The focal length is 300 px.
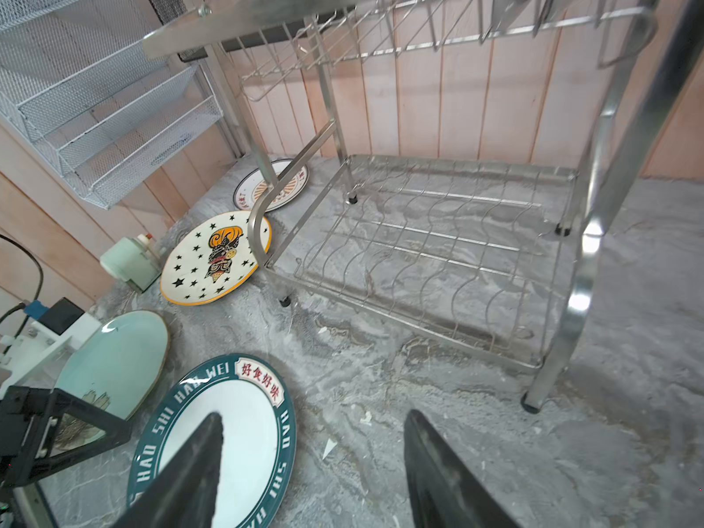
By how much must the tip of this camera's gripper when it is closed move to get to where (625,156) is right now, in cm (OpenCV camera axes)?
(17.2, -10.8, 10.2)

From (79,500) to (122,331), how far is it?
0.220m

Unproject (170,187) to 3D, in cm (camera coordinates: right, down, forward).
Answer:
(-46.6, -18.4, 69.6)

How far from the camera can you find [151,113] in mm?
518

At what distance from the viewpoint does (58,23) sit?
1.409ft

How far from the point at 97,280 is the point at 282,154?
0.531 metres

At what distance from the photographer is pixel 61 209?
1.686ft

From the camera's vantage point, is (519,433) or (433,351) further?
(433,351)

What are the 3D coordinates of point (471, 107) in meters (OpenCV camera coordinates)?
(0.194, -0.246, 0.520)

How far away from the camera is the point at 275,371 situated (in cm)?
35.6

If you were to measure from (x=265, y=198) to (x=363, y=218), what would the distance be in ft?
0.694

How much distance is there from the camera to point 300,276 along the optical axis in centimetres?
46.9

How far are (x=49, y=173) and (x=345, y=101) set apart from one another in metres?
0.593

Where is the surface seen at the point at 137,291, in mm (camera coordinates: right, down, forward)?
(-411, 50, 514)

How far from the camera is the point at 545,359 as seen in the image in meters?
0.249

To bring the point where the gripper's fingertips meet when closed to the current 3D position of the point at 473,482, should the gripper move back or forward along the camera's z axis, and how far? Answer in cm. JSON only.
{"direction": "back", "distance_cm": 2.5}

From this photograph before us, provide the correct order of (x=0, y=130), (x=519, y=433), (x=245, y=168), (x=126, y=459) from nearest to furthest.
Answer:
1. (x=519, y=433)
2. (x=126, y=459)
3. (x=0, y=130)
4. (x=245, y=168)

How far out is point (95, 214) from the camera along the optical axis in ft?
1.857

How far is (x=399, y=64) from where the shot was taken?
52.0cm

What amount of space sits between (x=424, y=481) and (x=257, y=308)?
0.401 meters

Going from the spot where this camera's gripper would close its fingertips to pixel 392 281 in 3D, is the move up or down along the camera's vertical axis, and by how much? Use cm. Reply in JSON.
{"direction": "up", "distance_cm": 2.6}

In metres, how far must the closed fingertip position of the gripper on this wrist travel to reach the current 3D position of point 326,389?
0.275

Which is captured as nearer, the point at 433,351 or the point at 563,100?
the point at 433,351

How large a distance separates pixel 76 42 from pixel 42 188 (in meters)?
0.257

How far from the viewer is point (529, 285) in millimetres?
391

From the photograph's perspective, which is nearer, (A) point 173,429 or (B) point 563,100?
(A) point 173,429

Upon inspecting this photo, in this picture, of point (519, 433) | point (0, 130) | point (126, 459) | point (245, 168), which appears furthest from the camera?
point (245, 168)
